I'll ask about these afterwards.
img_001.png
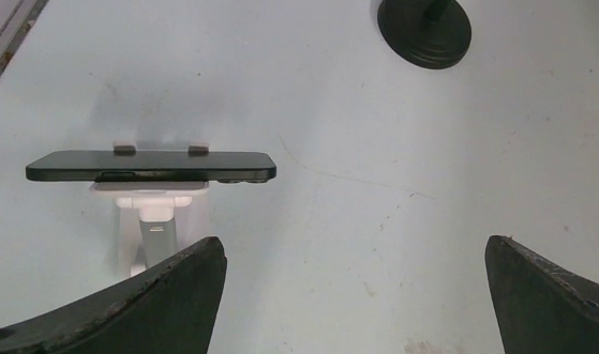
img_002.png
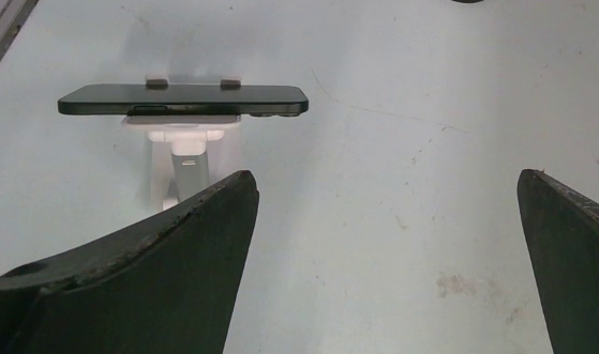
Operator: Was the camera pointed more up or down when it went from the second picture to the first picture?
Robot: up
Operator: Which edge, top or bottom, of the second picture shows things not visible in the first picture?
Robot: bottom
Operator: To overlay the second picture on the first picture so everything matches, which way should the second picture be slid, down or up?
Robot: down
